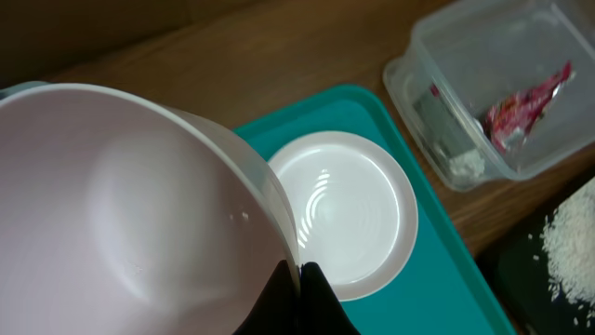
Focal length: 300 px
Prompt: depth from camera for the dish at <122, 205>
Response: I'd estimate 0.127m.

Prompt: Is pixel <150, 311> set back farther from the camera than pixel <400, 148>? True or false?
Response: False.

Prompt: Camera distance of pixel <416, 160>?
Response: I'd say 0.379m.

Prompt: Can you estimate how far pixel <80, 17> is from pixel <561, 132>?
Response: ~0.602m

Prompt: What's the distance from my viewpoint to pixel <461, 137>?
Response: Its depth is about 0.304m.

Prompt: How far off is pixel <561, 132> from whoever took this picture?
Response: Roughly 0.394m from the viewpoint.

